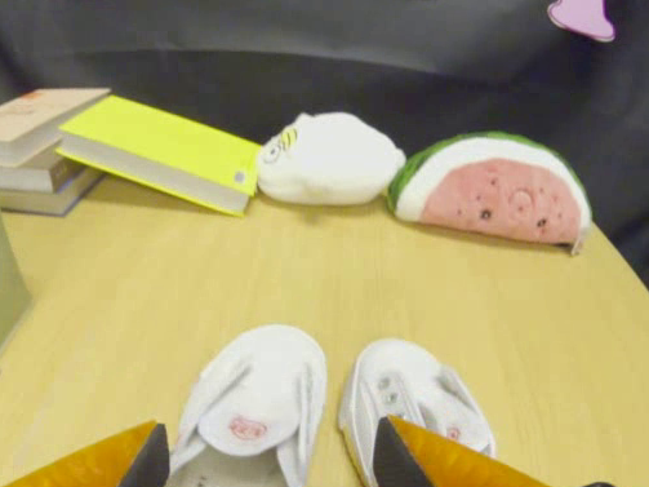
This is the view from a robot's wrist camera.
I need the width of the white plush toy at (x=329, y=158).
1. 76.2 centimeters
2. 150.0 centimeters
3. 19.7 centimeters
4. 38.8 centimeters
3.
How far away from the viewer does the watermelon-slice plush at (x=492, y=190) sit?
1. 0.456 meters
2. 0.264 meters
1.
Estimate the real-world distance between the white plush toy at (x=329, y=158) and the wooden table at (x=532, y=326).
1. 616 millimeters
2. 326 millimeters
2.
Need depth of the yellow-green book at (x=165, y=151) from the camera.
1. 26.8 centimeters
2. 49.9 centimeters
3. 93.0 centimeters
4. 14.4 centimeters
2.
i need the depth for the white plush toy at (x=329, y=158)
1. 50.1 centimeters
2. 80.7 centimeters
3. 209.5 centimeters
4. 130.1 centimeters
1.
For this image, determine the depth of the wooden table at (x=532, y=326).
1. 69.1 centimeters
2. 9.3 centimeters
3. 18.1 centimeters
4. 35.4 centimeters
4.
